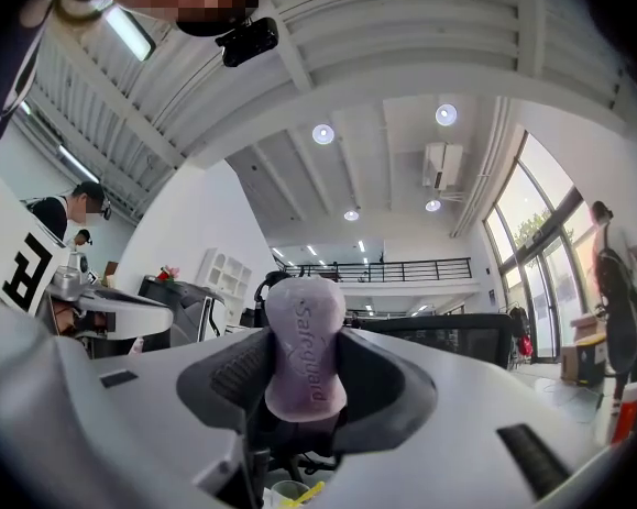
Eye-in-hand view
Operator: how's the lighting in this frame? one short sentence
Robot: The room is brightly lit by ceiling lights and daylight from the large windows.
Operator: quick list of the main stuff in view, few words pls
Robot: Soap bar, gripper jaws, desks, office chair, people, boxes, windows, railing
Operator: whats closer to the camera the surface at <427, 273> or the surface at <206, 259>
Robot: surface at <206, 259>
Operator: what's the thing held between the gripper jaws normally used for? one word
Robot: Washing
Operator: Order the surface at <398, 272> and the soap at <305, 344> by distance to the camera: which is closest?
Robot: soap at <305, 344>
